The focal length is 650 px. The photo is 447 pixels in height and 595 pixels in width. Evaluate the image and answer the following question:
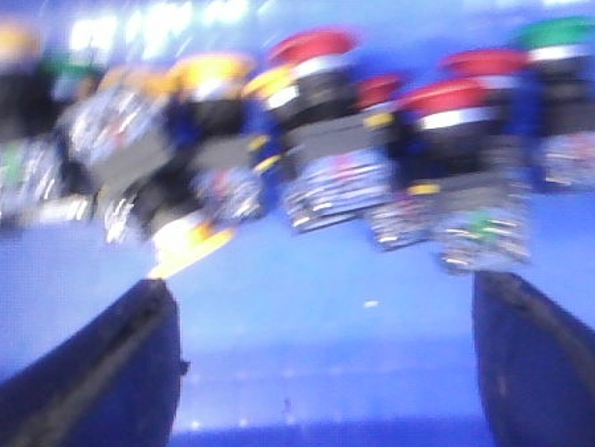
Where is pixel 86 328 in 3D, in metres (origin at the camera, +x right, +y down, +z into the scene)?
(-0.031, 0.015, 0.101)

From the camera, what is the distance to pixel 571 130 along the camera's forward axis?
27.9 centimetres

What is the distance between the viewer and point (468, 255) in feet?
0.838

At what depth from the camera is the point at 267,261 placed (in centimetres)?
31.4

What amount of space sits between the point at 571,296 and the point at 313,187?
13.8 cm

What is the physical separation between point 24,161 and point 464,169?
6.86 inches

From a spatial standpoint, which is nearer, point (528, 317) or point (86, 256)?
point (528, 317)

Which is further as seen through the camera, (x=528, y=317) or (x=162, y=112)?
(x=162, y=112)

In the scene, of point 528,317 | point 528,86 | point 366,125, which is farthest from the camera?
point 528,86

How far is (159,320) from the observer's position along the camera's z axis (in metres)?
0.111

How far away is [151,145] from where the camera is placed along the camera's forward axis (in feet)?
0.849

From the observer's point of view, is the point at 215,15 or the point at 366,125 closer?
the point at 366,125

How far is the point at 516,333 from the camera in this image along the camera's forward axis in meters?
0.105

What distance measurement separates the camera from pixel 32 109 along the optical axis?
10.52 inches

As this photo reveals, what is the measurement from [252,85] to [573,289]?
17.6 cm

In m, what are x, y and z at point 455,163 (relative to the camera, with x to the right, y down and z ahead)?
(0.063, -0.024, 0.258)

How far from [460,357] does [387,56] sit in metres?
0.148

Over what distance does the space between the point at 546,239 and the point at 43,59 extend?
24.1 centimetres

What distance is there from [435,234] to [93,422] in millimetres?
194

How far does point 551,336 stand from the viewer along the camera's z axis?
0.306 feet

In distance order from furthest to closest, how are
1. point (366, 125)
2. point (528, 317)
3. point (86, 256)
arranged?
1. point (86, 256)
2. point (366, 125)
3. point (528, 317)

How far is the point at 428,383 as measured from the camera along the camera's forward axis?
0.306 meters

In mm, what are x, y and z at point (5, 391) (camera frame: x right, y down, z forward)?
(-34, 20, 81)
